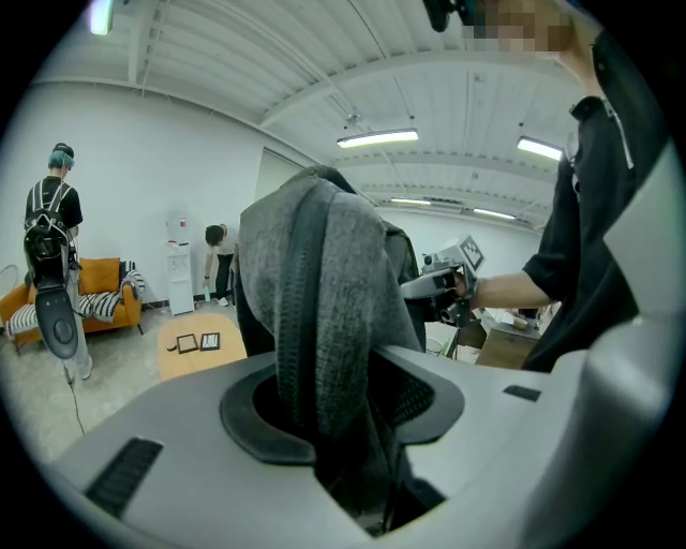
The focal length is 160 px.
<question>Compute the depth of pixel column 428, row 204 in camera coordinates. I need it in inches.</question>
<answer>165.0 inches</answer>
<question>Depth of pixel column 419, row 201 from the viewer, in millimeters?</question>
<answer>4146 millimeters</answer>
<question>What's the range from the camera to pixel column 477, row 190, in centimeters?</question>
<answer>292.2 centimeters</answer>
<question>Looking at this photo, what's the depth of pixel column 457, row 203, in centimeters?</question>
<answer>385.9 centimeters</answer>
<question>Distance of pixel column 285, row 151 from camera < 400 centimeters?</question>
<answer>Yes</answer>
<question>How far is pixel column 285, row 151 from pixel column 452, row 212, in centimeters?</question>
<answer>484.8 centimeters</answer>
